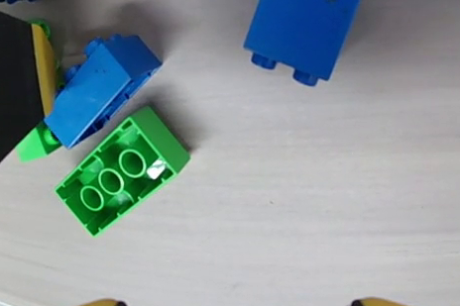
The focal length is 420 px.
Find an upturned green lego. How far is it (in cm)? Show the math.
Position in the image: (122, 182)
Opposite edges: (99, 144), (143, 199)
Apparent size = √((143 − 99)² + (199 − 144)²) = 70 px
Real size ≈ 3.1 cm
Distance from the camera = focal length × real size / apparent size = 420 × 3.1 / 70 = 18.6 cm
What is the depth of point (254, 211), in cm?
19.1
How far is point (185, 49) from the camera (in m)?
0.176
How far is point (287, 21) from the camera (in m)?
0.134
